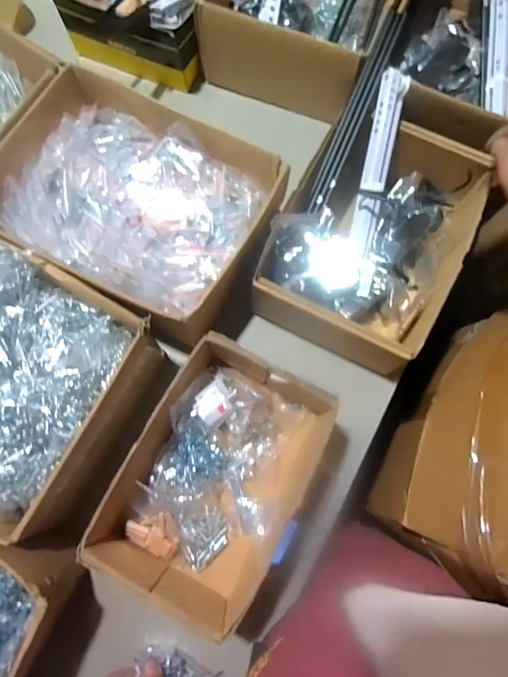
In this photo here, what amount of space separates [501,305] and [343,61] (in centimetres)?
47.0

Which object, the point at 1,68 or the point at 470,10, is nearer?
the point at 1,68

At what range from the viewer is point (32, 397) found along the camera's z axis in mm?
445

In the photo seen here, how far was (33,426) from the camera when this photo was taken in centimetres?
43.8

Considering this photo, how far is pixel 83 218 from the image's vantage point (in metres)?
0.515

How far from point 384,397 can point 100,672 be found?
0.473 m

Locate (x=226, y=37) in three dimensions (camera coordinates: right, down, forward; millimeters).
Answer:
(-39, -431, 599)

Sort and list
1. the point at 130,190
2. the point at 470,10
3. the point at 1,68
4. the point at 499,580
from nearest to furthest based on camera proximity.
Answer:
the point at 499,580
the point at 130,190
the point at 1,68
the point at 470,10

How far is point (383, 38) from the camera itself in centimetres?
54.1

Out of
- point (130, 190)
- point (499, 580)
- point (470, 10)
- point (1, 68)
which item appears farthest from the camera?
point (470, 10)

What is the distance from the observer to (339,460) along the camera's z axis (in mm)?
544

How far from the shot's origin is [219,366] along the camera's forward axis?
0.525 meters

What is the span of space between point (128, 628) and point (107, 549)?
0.144 metres

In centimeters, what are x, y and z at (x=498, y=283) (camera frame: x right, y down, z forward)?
(41.6, -9.3, 71.0)

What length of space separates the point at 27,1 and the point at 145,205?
57.4 cm

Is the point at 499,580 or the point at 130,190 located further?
the point at 130,190

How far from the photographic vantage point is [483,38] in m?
0.642

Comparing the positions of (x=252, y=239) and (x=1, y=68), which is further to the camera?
(x=1, y=68)

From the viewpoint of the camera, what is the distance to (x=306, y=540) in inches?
20.41

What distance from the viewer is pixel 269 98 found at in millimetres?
670

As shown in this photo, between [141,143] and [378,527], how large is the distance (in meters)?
0.664

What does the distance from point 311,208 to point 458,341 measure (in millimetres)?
328

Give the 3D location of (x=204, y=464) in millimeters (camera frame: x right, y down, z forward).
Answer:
(-57, 146, 486)
